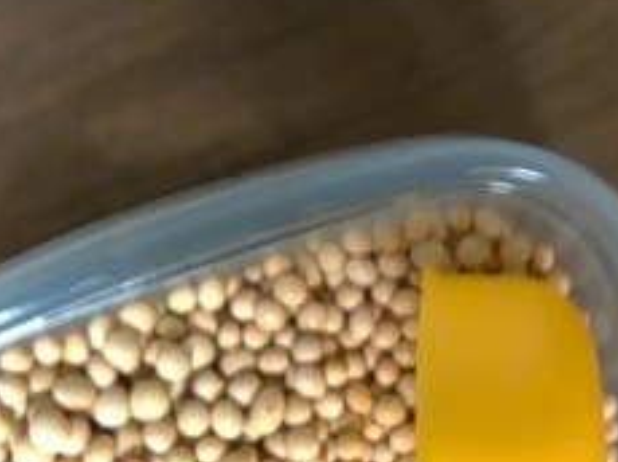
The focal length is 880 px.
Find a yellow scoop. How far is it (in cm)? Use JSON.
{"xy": [509, 439], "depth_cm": 12.7}
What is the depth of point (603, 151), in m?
0.238
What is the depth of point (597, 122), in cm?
23.7
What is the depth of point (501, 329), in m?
0.133
